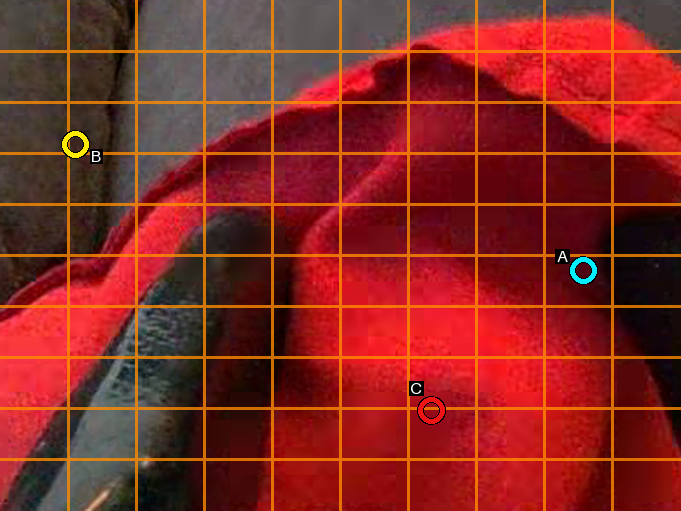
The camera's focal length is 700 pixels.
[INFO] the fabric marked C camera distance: 0.087 meters
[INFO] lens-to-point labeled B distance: 0.221 meters
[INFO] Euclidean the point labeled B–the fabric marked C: 0.171 meters
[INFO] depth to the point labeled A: 0.093 meters
